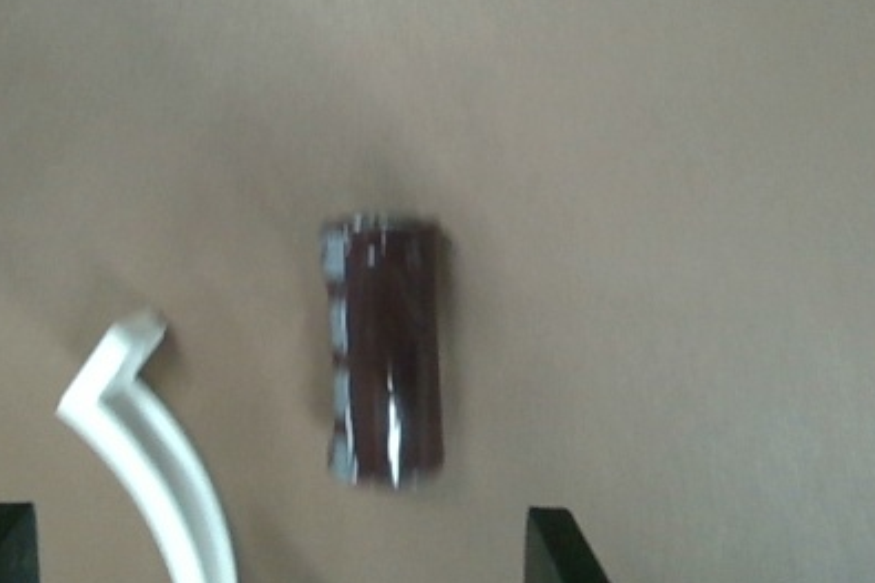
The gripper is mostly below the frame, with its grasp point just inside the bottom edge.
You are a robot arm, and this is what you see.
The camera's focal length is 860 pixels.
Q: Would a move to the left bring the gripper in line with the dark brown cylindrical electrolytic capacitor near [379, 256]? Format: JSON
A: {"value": false}
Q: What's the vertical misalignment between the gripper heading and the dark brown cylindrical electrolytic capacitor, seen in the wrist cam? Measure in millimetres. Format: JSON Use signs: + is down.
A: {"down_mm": -53}
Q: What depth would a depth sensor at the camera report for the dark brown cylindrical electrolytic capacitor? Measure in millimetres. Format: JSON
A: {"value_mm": 199}
